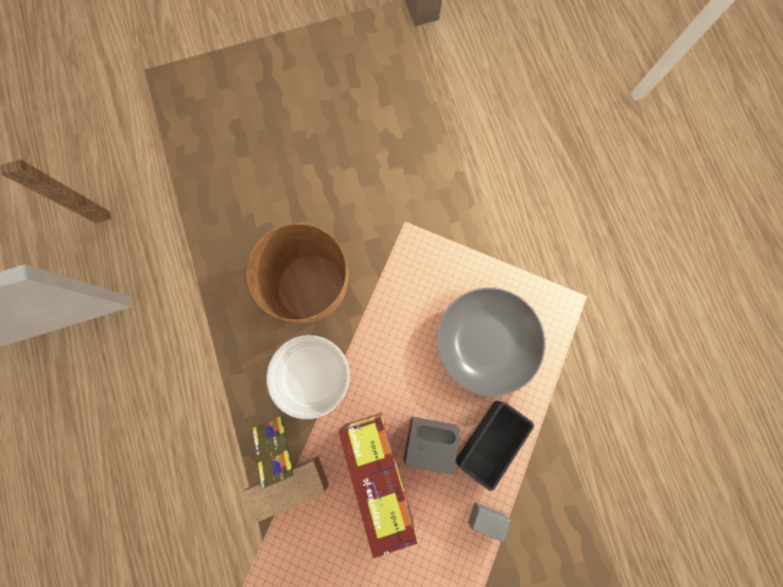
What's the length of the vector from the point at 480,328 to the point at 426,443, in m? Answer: 0.207
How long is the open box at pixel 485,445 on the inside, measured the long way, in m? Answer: 0.113
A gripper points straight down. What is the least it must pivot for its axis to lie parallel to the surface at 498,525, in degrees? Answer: 89
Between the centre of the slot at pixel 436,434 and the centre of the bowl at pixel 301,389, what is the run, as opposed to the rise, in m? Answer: 0.214
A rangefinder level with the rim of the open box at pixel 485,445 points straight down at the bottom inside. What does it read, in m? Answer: 0.041
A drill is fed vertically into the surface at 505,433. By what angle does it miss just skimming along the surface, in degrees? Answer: 89
